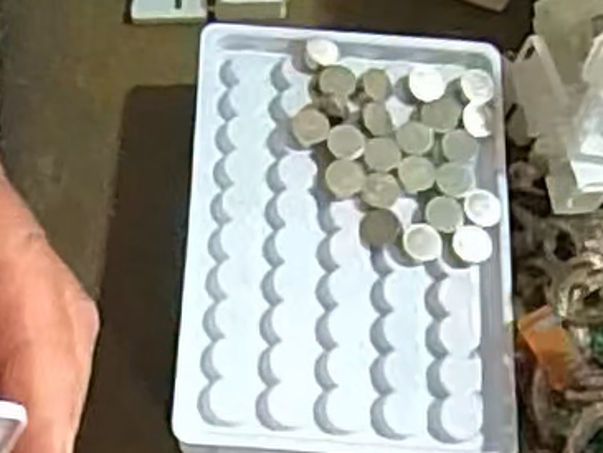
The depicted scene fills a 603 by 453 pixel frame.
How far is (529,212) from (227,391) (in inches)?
4.39

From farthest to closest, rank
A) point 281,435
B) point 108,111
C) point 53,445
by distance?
point 108,111 > point 281,435 > point 53,445

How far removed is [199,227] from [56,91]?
0.279 feet

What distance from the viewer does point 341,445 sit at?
28.9 centimetres

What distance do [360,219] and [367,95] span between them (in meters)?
0.039

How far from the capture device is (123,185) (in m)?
0.343

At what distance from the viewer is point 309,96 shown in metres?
0.322

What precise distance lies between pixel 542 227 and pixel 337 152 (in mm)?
68

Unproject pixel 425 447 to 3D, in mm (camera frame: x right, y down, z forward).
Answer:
(34, 61, 292)

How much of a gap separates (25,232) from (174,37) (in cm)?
14.5

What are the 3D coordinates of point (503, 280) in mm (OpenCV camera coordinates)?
(59, 16, 309)

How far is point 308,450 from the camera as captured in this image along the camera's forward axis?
0.288m

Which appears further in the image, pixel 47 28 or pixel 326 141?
pixel 47 28

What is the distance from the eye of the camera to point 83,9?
366 mm

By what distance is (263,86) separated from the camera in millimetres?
325

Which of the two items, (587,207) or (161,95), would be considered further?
(161,95)

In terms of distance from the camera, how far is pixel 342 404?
0.294 metres

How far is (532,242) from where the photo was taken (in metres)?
0.330

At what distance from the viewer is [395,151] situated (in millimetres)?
314

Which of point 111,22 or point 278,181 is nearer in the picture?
point 278,181

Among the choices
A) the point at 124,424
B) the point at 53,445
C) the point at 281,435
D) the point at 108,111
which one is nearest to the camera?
the point at 53,445

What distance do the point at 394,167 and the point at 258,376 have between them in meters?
0.074

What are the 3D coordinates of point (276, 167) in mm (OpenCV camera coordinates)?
(-8, -18, 315)
